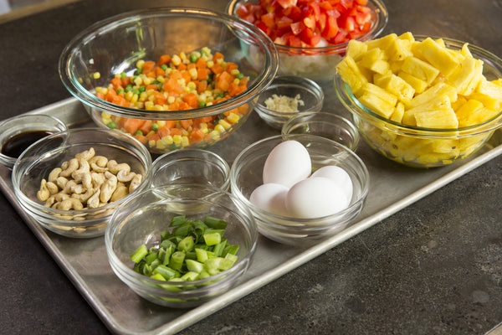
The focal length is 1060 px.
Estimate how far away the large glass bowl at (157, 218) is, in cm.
96.0
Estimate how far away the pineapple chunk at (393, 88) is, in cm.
100.5
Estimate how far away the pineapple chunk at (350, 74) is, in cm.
102.7
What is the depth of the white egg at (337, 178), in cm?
98.7
